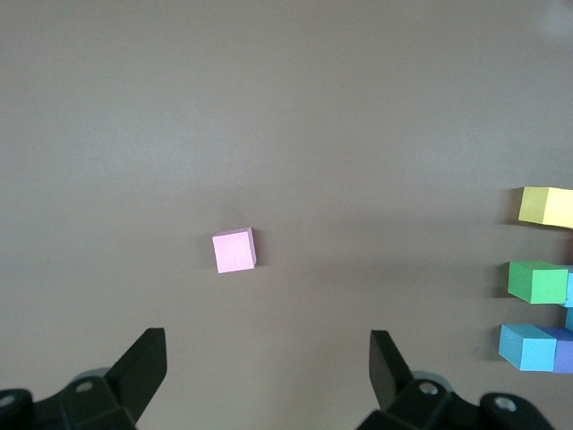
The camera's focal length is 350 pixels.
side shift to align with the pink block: left by 0.081 meters
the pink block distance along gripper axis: 0.406 meters
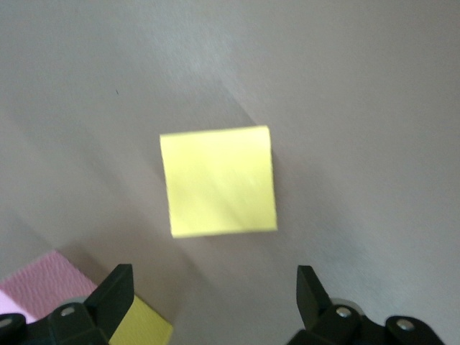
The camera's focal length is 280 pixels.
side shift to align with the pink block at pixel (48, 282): left by 0.127 meters
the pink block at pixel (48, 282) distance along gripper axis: 0.040 meters
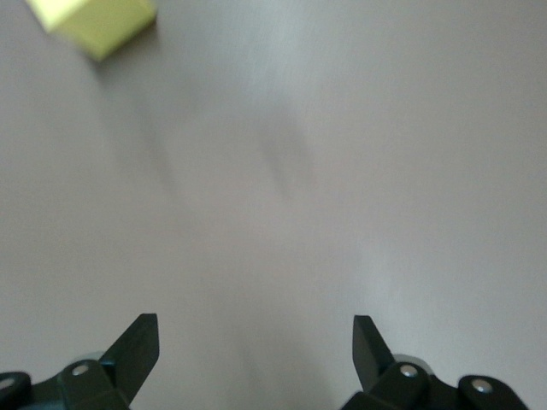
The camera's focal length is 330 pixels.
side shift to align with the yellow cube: left by 0.125 meters
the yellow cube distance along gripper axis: 0.104 meters
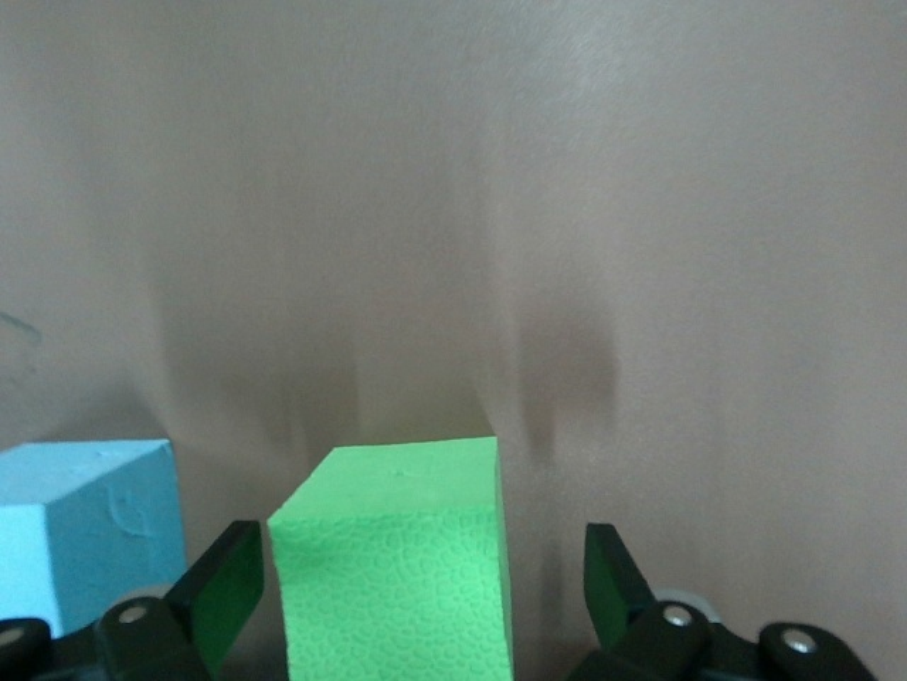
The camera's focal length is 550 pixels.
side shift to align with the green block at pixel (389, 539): left by 0.006 meters
